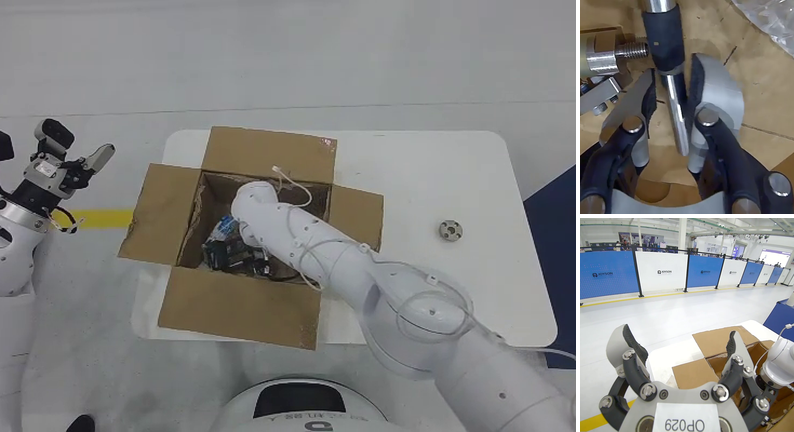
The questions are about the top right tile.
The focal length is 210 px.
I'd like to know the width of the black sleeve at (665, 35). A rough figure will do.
It's about 19mm across.
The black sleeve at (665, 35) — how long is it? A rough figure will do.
It's 33mm long.
